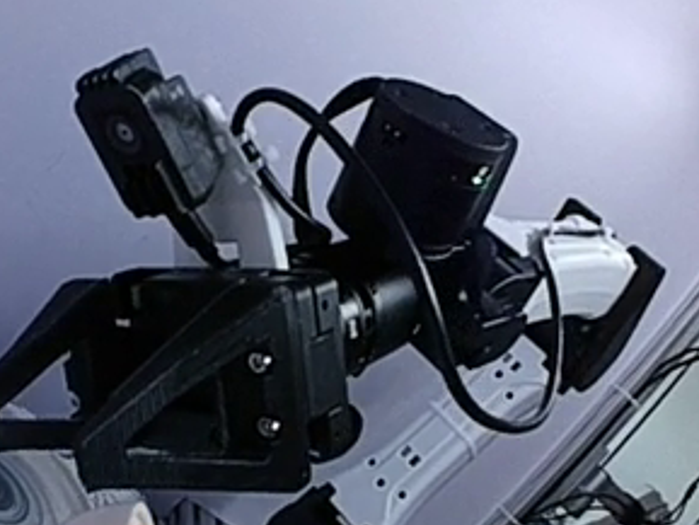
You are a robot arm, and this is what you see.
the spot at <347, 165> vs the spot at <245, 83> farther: The spot at <245, 83>
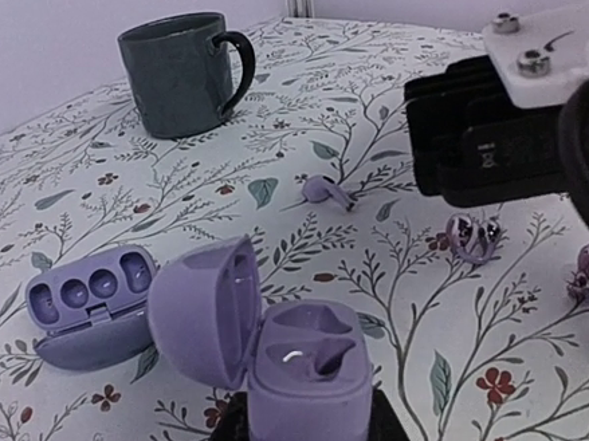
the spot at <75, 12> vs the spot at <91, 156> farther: The spot at <75, 12>
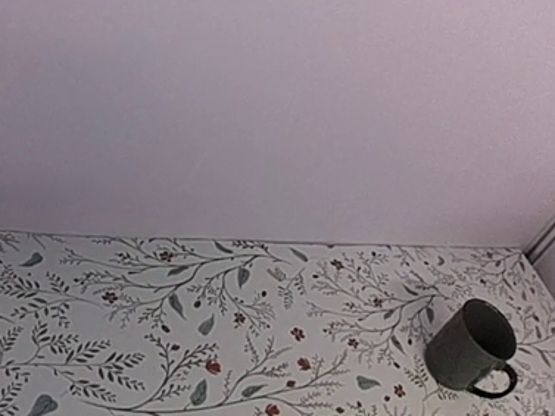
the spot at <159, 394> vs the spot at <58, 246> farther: The spot at <58, 246>
